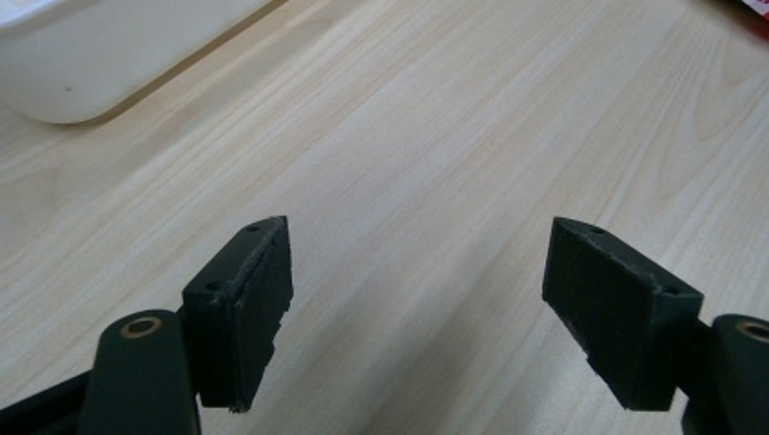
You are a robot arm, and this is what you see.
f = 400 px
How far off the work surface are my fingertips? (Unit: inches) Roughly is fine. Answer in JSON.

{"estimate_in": 1}

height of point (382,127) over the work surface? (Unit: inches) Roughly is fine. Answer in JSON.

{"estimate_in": 0}

